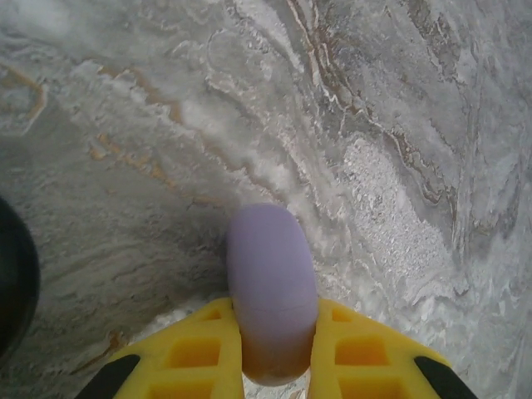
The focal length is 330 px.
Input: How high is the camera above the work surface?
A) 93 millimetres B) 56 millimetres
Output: A
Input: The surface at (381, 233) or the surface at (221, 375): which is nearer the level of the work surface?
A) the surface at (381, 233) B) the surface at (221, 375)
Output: A
